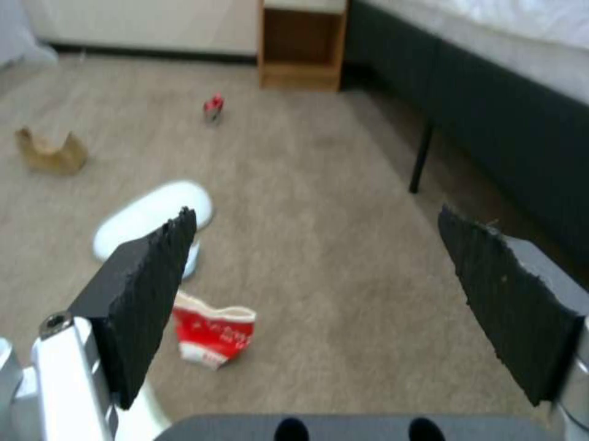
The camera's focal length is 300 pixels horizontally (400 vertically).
**What's the distance from my viewpoint to the spot at (71, 203)? Answer in a sentence.**
The spot at (71, 203) has a depth from the camera of 75.1 cm.

**The spot at (110, 95) nearer to the lens than the spot at (447, 293)?**
No

**Need depth of the spot at (403, 106) from the camera. Answer in a sentence.**
The estimated depth of the spot at (403, 106) from the camera is 143.7 cm.

**Please give distance of the spot at (189, 97) from the spot at (110, 95). Answer in a sentence.**
The vector from the spot at (189, 97) to the spot at (110, 95) has a length of 31.7 cm.

**Given the spot at (150, 390) and the spot at (189, 97), return the one farther from the camera. Answer in a sentence.**
Comparing the spot at (150, 390) with the spot at (189, 97), the object at greater depth is the spot at (189, 97).

